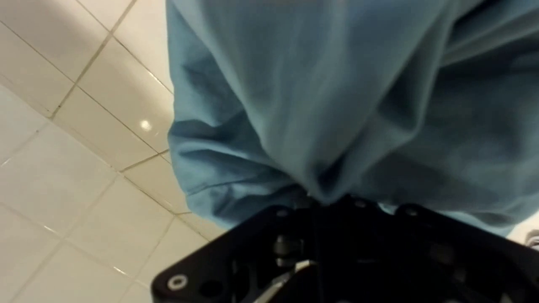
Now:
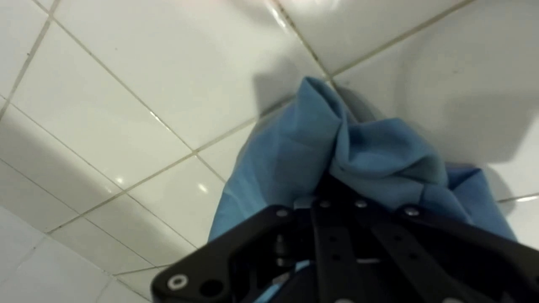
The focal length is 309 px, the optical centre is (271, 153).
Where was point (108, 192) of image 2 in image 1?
[96, 38]
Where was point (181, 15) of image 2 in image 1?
out of view
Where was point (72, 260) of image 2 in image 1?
[77, 150]
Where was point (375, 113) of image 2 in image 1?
out of view
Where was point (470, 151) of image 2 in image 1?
out of view
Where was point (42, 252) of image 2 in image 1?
[45, 137]
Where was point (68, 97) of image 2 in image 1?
out of view
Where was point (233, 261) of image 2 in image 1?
on the gripper
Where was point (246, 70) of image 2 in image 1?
out of view
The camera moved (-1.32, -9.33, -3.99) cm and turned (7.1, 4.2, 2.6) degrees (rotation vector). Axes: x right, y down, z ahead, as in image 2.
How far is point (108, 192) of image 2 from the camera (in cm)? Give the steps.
Match in image 1: (96, 38)
Lens distortion: small
Without the rotation = (96, 38) rotated by (-7.1, -4.2, -2.6) degrees = (68, 84)
Parallax in y = 84 - 192 = -108 px
Pixels from centre = 84 - 153 = -69 px
Depth = (focal length × move down - pixels from centre × move ahead) / parallax = (309 × (-9.33) - (-69) × (-3.99)) / (-108) = (-2882.97 - 275.31) / (-108) = -3158.28 / (-108) = 29.2 cm
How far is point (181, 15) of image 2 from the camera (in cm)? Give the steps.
Match in image 1: out of view, so can't triangulate
Depth ≈ 15.0 cm
